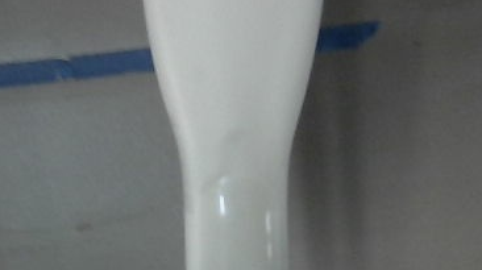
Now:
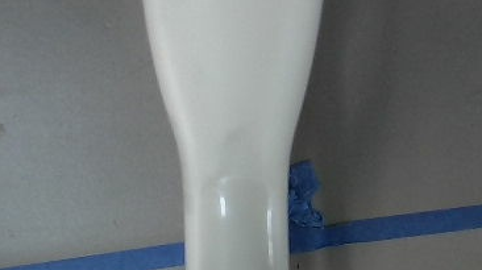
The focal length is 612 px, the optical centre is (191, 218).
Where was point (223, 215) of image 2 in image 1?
moved
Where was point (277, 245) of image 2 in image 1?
moved
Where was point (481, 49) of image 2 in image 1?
out of view
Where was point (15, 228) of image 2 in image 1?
out of view
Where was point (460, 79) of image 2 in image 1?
out of view
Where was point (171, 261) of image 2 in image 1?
out of view
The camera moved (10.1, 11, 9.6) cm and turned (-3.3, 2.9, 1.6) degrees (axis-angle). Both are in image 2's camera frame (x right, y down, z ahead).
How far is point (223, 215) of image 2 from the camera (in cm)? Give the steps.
Match in image 1: it moved, so can't triangulate
Depth by eye ~ 13.9 cm
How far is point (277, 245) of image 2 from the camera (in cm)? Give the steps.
Match in image 1: it moved, so can't triangulate
Depth by eye ~ 14.0 cm
